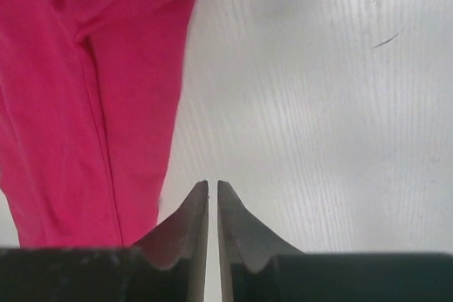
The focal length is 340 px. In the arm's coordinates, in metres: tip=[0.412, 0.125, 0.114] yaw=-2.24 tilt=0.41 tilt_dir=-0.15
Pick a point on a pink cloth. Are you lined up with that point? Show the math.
Pink cloth: at (71, 22)
Going straight down, the gripper lands at: (243, 102)
Error right in the image ≈ -0.097 m
Error up in the image ≈ 0.056 m
Image right, in the arm's axes = (cos(yaw), sin(yaw)) = (cos(-2.24), sin(-2.24)) = (-0.620, -0.784)
Image up, in the arm's axes = (-sin(yaw), cos(yaw)) = (0.784, -0.620)
Move = error right × image right + error up × image up = -0.097 × (-0.620, -0.784) + 0.056 × (0.784, -0.620) = (0.104, 0.041) m
Target = tip + move = (0.412, 0.125) + (0.104, 0.041) = (0.516, 0.166) m
Length of the move = √(0.104² + 0.041²) = 0.112 m
Lined up (within 0.02 m)? 0.112 ≥ 0.02, so no
